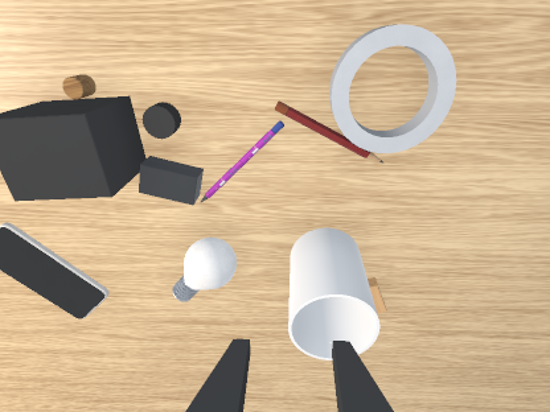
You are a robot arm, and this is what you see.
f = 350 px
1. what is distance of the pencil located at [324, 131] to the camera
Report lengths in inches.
Around 13.3 inches
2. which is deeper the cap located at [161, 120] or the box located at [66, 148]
The cap
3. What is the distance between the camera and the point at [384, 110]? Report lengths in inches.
Around 13.1 inches
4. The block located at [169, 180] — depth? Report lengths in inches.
Around 13.7 inches
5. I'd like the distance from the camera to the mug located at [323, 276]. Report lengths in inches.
Around 12.5 inches
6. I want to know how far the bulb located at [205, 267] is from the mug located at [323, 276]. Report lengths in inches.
Around 4.9 inches
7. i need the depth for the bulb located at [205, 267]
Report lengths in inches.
Around 14.2 inches
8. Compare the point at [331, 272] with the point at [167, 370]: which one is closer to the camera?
The point at [331, 272]
